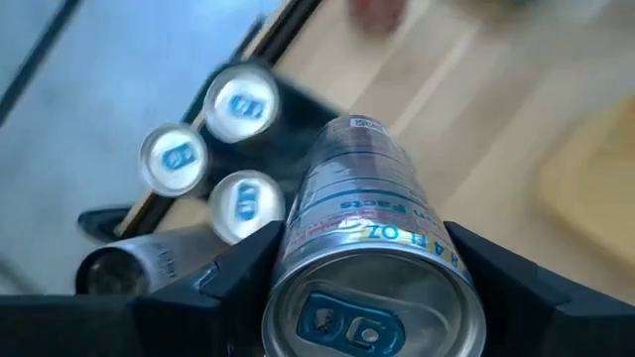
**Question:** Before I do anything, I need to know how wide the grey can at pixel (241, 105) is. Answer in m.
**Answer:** 0.054 metres

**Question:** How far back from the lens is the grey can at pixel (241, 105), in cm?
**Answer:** 22.4 centimetres

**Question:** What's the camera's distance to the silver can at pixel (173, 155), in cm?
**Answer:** 22.9 centimetres

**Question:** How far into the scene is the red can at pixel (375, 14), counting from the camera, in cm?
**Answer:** 30.3 centimetres

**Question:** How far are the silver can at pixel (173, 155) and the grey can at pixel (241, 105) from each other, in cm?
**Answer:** 6.1 centimetres

